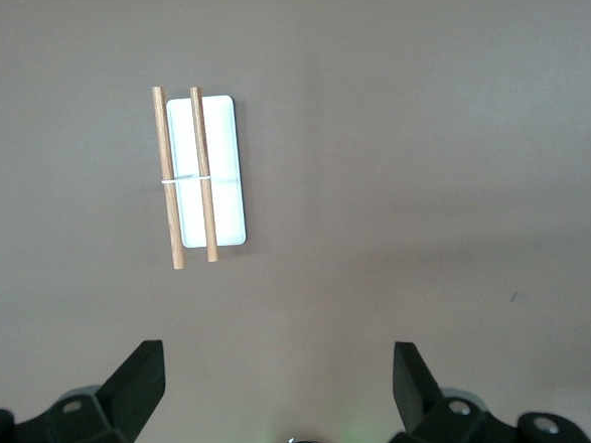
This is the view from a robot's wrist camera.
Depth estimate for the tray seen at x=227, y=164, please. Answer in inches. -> 25.1
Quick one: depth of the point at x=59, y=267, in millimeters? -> 680
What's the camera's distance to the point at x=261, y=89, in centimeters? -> 62.1
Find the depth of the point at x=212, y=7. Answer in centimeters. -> 60.5
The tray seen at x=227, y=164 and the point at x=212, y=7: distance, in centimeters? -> 24.4
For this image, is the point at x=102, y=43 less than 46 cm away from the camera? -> no
